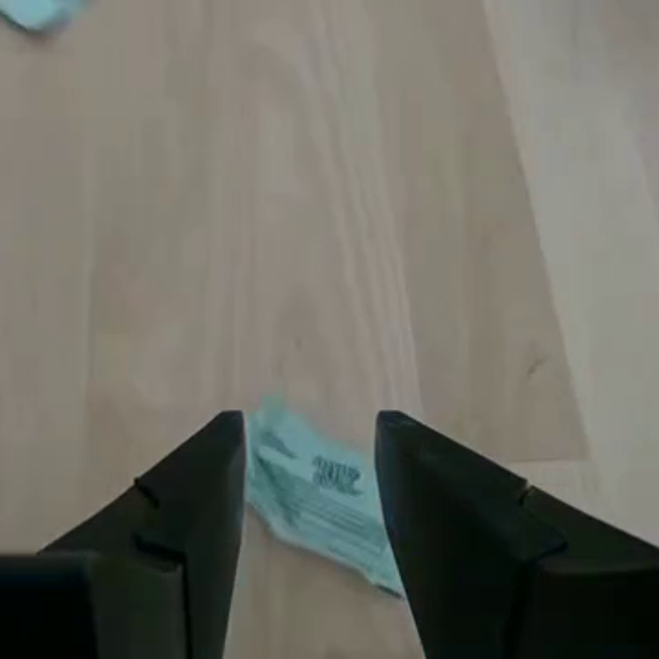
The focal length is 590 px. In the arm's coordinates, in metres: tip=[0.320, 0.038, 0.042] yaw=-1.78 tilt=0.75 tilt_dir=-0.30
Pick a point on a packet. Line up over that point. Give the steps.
Packet: pixel (312, 486)
Spot straight below the gripper: (278, 471)
Gap right in the picture ~ 0.009 m
Gap up in the picture ~ -0.003 m
Picture right, in the arm's axes = (cos(yaw), sin(yaw)) = (cos(-1.78), sin(-1.78)) = (-0.208, -0.978)
Picture up, in the arm's axes = (-sin(yaw), cos(yaw)) = (0.978, -0.208)
Move = gap right * picture right + gap up * picture up = 0.009 * (-0.208, -0.978) + (-0.003) * (0.978, -0.208) = (-0.005, -0.008) m
Goal = tip + move = (0.320, 0.038) + (-0.005, -0.008) = (0.315, 0.030) m
Distance to move = sqrt((-0.005)**2 + (-0.008)**2) = 0.009 m
Lined up before moving (within 0.02 m)? 0.009 < 0.02, so yes
